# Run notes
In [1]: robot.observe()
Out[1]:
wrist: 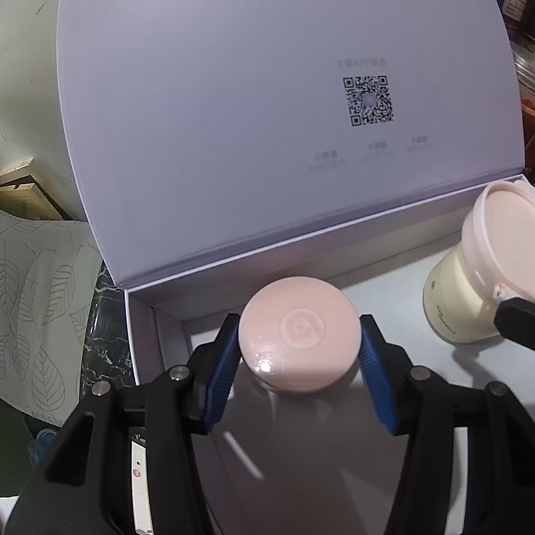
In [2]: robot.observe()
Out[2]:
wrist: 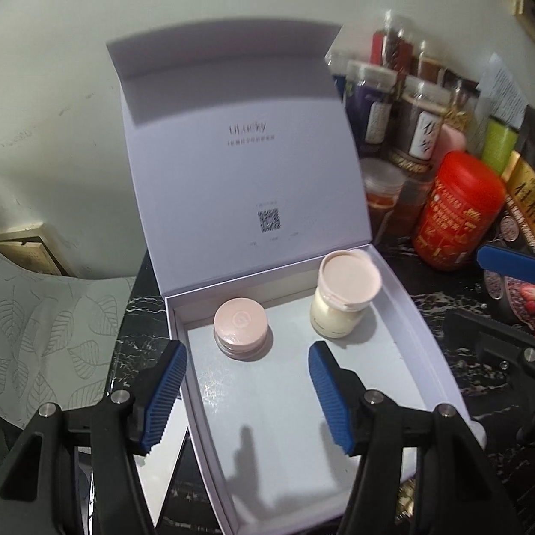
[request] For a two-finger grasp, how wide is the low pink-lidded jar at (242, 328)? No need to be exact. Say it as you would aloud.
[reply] Two inches.
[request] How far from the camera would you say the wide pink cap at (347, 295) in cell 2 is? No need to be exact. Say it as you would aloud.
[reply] Eight inches.
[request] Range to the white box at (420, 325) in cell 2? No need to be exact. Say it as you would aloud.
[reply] Eight inches.
